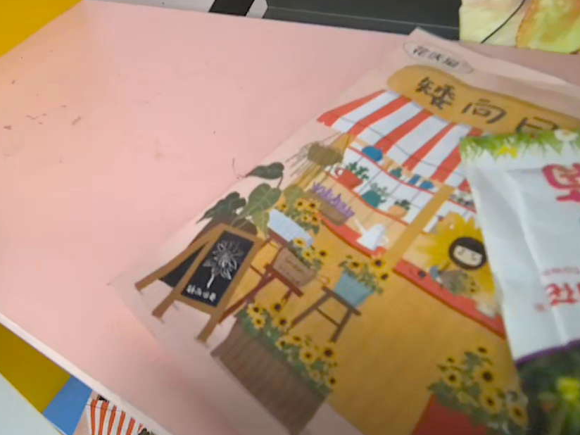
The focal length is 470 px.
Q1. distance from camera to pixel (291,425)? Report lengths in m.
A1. 0.118 m.

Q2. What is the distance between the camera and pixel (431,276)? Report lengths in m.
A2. 0.144 m.

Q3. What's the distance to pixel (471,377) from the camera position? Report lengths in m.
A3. 0.124 m.

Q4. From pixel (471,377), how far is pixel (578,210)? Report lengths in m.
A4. 0.060 m.

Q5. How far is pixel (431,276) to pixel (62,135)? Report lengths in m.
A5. 0.172 m.

